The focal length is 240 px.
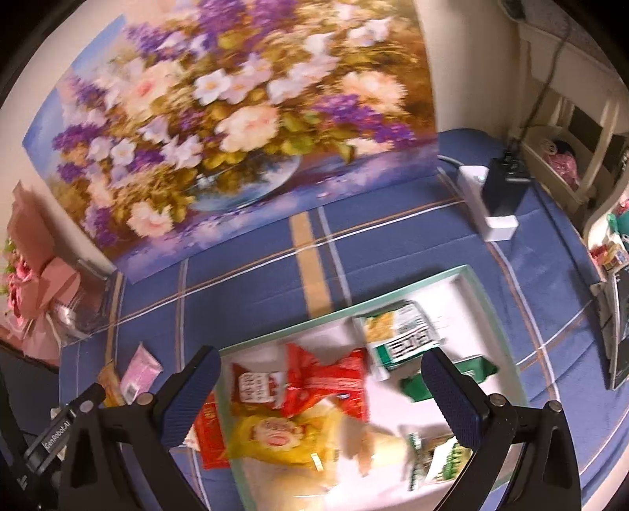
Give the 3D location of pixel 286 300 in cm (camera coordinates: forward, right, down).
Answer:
(28.7, -3.8, 2.9)

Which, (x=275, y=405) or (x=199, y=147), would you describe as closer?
(x=275, y=405)

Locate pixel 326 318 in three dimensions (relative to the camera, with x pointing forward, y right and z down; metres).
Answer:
(0.238, 0.008, 0.043)

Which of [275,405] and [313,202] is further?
[313,202]

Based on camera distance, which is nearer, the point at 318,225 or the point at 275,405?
the point at 275,405

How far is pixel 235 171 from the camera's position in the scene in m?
0.279

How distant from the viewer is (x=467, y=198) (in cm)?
28.2

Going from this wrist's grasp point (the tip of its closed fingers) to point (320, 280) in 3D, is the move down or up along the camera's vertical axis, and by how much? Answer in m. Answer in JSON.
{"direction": "up", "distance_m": 0.031}

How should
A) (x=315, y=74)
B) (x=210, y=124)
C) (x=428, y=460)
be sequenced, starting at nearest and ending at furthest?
(x=428, y=460)
(x=315, y=74)
(x=210, y=124)

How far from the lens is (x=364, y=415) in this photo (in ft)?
0.615

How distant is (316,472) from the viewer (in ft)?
0.529

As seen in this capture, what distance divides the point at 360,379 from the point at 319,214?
0.228m

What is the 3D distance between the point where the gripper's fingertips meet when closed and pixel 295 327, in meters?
0.110

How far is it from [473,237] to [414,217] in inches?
3.36

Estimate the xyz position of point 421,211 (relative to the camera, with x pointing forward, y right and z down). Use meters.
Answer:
(0.298, 0.139, -0.088)

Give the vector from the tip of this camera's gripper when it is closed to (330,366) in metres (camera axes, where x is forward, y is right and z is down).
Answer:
(0.062, 0.009, 0.039)

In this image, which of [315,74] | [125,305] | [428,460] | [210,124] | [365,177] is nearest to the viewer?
[428,460]

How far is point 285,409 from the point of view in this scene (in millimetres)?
193

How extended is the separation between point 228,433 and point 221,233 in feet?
0.917

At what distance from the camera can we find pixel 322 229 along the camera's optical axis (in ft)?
1.057

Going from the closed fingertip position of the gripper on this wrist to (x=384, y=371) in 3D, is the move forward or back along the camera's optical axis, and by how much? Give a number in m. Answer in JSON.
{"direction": "forward", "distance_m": 0.070}

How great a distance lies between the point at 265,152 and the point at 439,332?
0.290 meters

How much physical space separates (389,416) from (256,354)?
158 mm

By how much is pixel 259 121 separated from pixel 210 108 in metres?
0.063

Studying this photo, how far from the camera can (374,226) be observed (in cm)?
30.5

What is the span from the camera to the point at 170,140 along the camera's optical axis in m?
0.223

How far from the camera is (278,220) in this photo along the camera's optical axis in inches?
13.80
